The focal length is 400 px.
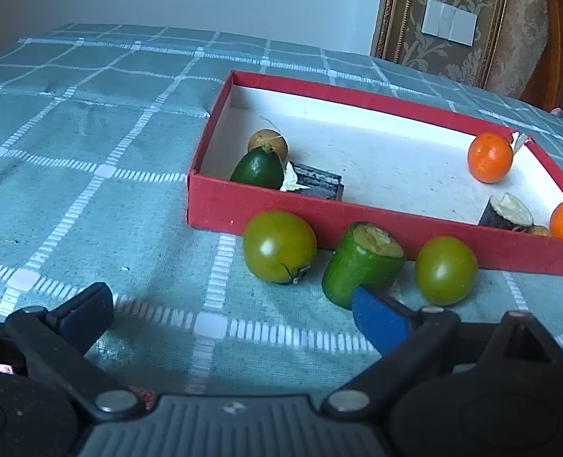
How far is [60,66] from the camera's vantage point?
373 mm

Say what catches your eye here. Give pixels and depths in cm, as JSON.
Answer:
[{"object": "cut cucumber", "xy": [362, 269], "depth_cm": 17.2}, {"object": "checked cloth", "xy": [33, 152], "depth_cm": 23.2}]

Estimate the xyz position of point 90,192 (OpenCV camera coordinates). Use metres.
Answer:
(-0.112, -0.020, 0.213)

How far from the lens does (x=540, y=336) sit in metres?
0.082

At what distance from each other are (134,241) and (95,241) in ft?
0.066

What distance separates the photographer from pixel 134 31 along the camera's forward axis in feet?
1.836

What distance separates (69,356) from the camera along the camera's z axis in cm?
7.2

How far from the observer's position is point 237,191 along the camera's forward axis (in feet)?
0.612

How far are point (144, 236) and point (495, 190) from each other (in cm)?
28.6

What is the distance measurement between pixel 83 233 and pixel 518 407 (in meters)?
0.195

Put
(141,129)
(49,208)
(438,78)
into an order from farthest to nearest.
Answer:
(438,78)
(141,129)
(49,208)

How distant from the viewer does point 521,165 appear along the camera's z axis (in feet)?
1.169

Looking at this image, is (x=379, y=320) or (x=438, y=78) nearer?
(x=379, y=320)

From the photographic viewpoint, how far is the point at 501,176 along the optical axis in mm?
305

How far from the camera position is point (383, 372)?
0.075 m

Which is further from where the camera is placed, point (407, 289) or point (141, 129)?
point (141, 129)

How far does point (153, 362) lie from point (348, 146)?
23.4 centimetres

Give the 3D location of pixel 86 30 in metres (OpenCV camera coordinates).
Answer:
(-0.316, -0.323, 0.534)
